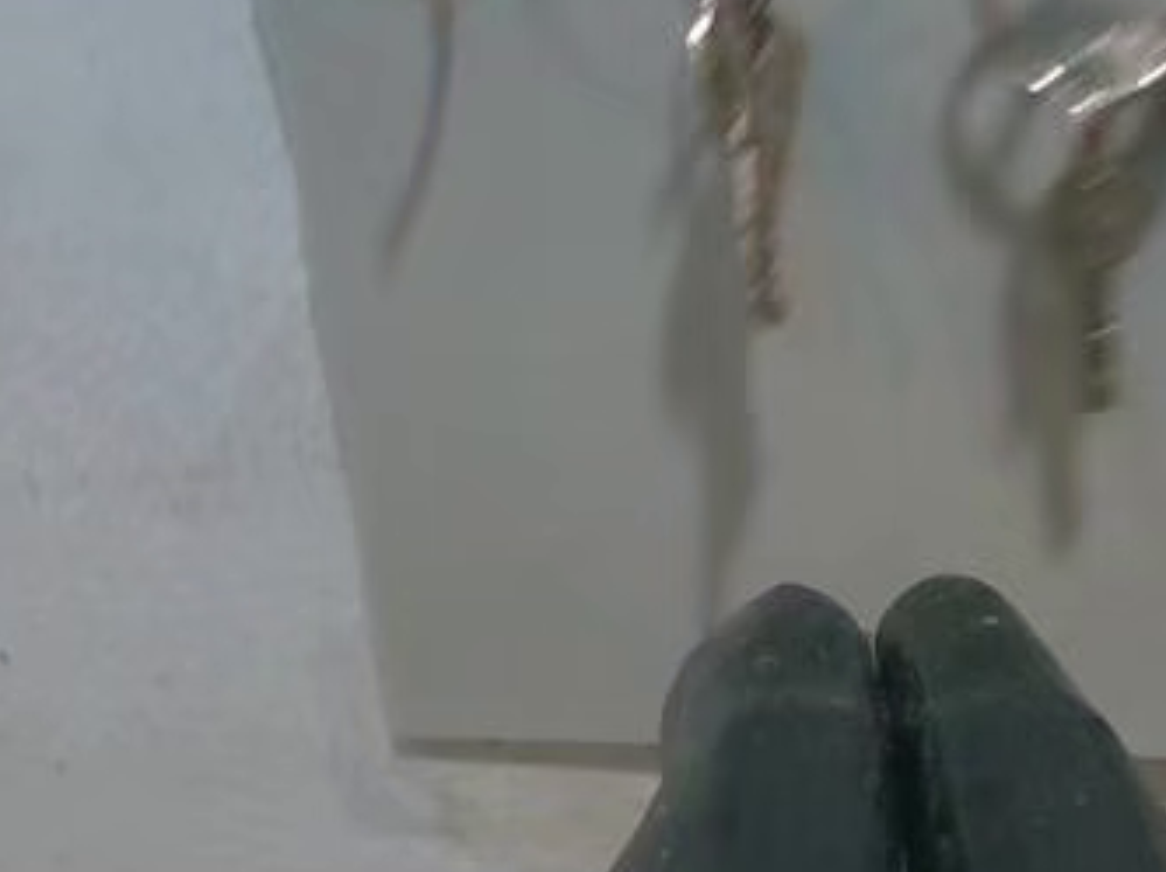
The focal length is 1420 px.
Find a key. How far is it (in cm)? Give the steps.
Location: (1101, 204)
Endpoints: (1095, 120), (1095, 407)
Span in the image = 407 - 120 = 287 px
Physical span ≈ 4.9 cm
Distance from the camera = focal length × physical span / span in the image = 1420 × 4.9 / 287 = 24.2 cm
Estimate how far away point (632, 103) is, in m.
0.27
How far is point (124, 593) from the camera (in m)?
0.36
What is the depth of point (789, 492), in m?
0.28
